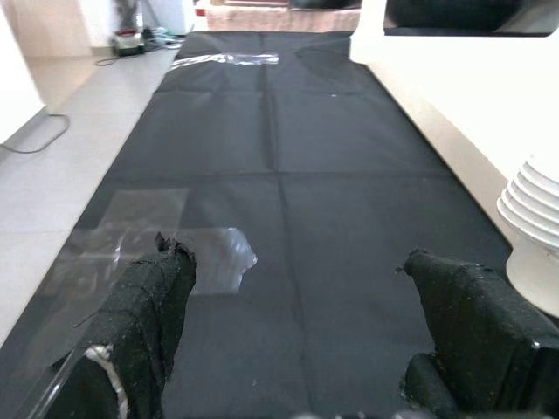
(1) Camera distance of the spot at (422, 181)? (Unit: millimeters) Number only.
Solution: 310
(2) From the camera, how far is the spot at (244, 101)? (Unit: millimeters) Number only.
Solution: 440
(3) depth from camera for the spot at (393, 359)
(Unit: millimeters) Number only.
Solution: 179
